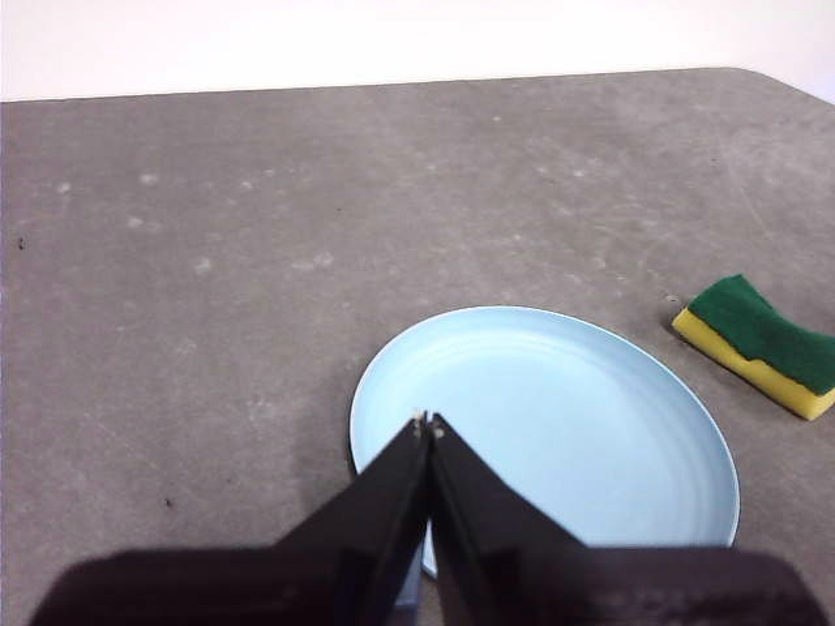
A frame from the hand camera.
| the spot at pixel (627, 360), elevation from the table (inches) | 0.8 |
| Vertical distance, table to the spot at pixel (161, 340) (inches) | 0.0 |
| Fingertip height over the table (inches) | 6.2 |
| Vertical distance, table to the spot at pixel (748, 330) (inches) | 1.3 |
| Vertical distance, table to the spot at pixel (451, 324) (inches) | 0.9 |
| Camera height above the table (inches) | 10.3 |
